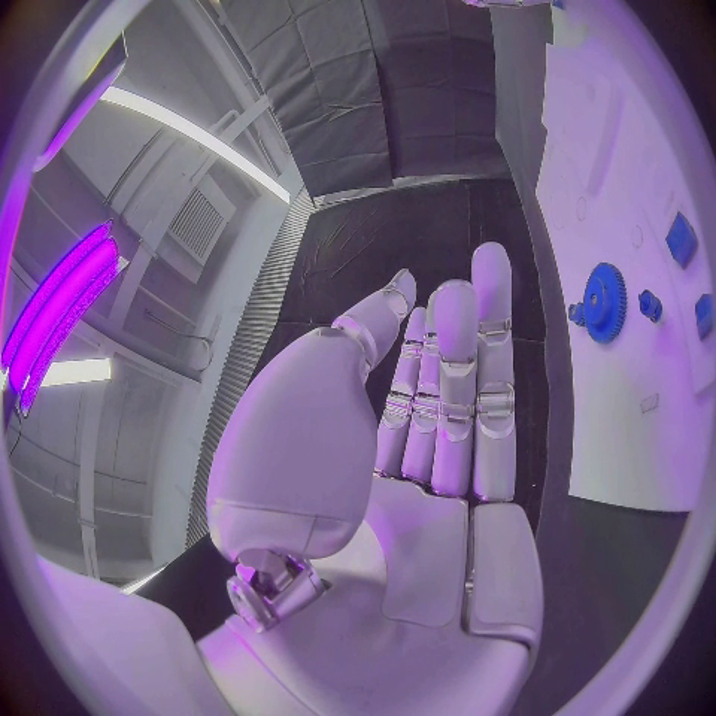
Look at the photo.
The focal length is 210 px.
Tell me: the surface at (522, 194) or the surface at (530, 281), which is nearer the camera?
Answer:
The surface at (522, 194).
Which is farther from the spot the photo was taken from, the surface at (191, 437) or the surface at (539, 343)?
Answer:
The surface at (191, 437).
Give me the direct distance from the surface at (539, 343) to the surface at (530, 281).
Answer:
~20.6 centimetres.
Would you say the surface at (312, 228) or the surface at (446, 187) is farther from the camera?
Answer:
The surface at (312, 228).
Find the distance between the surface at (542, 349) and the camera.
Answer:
~55.6 centimetres.
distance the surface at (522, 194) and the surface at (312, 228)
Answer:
~125.9 centimetres.
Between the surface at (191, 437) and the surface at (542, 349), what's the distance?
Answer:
~220.4 centimetres.
